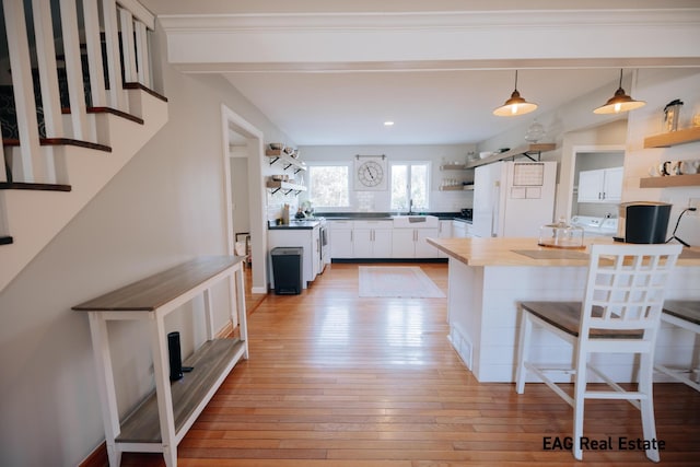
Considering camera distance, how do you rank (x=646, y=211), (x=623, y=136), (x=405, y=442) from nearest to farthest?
(x=405, y=442) < (x=646, y=211) < (x=623, y=136)

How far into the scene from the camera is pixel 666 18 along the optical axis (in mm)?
1725

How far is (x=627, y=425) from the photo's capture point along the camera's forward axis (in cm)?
161

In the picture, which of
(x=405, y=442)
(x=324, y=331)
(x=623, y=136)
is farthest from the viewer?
(x=623, y=136)

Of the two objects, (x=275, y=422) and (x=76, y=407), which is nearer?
(x=76, y=407)

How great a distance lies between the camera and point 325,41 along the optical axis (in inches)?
71.6

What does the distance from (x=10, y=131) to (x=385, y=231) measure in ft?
15.7

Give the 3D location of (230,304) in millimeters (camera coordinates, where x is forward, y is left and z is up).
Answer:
(2838, 1196, -710)

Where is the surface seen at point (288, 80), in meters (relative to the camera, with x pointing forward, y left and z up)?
(2.66, 0.58, 1.44)

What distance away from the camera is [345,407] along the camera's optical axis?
68.4 inches

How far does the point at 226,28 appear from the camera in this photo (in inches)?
71.3

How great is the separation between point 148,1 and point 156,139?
0.79m

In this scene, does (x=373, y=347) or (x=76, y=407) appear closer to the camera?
(x=76, y=407)

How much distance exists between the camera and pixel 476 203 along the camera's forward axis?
14.8 ft

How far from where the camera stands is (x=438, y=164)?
597 cm

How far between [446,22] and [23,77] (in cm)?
207

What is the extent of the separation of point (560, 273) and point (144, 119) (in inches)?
109

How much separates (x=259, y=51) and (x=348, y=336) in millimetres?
2338

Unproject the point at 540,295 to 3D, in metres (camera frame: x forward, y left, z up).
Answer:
(1.94, -1.30, -0.43)

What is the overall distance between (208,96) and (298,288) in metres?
2.41

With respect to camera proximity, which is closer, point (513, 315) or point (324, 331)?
point (513, 315)

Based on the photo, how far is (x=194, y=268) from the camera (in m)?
1.84

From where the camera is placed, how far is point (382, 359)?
2260 millimetres
